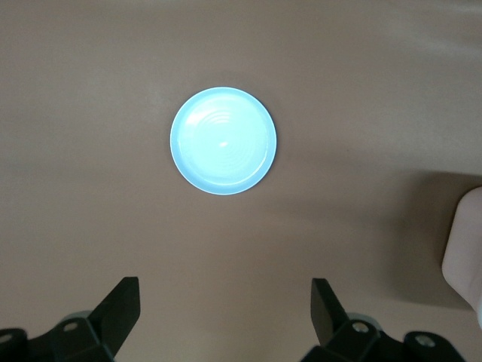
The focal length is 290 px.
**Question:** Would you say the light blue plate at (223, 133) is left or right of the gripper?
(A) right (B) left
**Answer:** B

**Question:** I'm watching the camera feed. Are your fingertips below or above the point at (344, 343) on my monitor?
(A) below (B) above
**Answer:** B

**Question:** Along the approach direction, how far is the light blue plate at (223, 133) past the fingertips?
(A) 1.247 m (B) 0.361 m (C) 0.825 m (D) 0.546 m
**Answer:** B

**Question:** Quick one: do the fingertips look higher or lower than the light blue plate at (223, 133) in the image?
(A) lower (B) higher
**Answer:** A

